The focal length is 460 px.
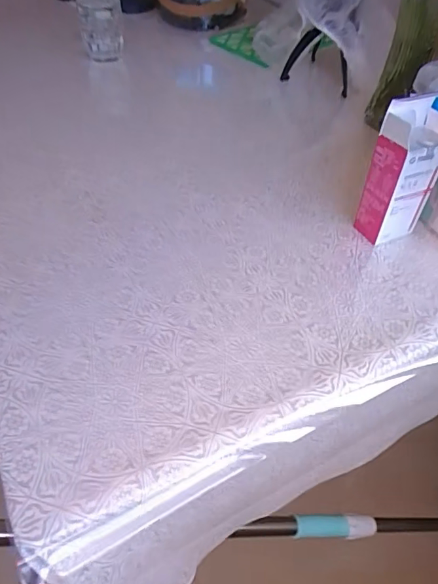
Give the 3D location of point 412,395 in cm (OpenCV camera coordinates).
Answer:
(20.9, 11.2, 49.3)

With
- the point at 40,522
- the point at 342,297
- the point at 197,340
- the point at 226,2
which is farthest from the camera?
the point at 226,2

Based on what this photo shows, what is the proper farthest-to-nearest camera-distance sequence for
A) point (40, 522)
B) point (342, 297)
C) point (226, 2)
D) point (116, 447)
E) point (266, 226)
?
1. point (226, 2)
2. point (266, 226)
3. point (342, 297)
4. point (116, 447)
5. point (40, 522)

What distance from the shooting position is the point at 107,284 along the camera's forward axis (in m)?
0.47

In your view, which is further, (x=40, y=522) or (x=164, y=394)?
(x=164, y=394)

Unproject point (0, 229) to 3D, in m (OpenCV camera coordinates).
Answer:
(-0.256, -0.073, 0.533)

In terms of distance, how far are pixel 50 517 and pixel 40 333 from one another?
168 millimetres

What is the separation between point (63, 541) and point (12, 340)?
18.4cm

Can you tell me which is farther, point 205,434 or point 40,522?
point 205,434

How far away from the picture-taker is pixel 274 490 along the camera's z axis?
0.49 meters

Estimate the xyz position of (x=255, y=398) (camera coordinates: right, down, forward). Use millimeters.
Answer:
(31, 90, 385)

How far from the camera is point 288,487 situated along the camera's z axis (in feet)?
1.68

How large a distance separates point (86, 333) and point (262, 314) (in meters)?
0.17

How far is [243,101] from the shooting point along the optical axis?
31.61 inches

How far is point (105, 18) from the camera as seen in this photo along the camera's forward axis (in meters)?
0.81

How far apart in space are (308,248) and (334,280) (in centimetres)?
5.2

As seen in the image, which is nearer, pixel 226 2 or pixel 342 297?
pixel 342 297

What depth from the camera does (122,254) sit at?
501mm

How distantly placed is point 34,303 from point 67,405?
12.5cm

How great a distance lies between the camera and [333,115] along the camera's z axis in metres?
0.76

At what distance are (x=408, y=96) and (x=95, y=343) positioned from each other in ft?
1.21

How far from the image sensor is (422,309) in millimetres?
456

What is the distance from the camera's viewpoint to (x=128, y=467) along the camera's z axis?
344 mm
